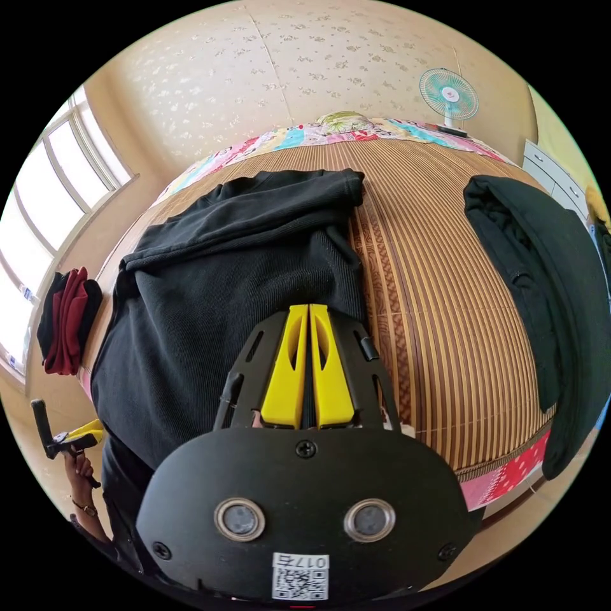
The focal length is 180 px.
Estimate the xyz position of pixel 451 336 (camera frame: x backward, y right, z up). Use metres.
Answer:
(-0.161, 0.163, -0.027)

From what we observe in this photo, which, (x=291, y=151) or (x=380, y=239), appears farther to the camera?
(x=291, y=151)

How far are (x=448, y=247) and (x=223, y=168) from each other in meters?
1.082

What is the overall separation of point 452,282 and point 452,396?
145mm

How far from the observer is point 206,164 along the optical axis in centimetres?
104.7

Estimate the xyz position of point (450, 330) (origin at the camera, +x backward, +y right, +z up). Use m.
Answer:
(-0.164, 0.164, -0.020)

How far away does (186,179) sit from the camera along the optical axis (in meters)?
0.966

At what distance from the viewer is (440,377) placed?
145 mm

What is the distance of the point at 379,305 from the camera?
19.6cm

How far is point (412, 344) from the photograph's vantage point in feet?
0.549

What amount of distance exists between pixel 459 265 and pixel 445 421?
8.21 inches

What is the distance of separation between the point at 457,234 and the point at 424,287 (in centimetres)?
15.6

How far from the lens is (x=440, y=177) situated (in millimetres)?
320

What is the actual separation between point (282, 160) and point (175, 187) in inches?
40.85

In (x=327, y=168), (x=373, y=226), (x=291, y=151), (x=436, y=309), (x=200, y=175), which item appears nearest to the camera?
(x=436, y=309)

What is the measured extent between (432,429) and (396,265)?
19.7 centimetres

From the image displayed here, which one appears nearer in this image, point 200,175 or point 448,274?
point 448,274

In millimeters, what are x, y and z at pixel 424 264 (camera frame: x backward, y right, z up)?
(-209, 163, 66)

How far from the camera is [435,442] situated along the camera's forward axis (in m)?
0.116

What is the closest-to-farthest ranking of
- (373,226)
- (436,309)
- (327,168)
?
(436,309) < (373,226) < (327,168)

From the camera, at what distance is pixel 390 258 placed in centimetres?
22.3

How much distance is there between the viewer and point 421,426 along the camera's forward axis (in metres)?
0.128

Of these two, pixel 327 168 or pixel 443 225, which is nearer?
pixel 443 225
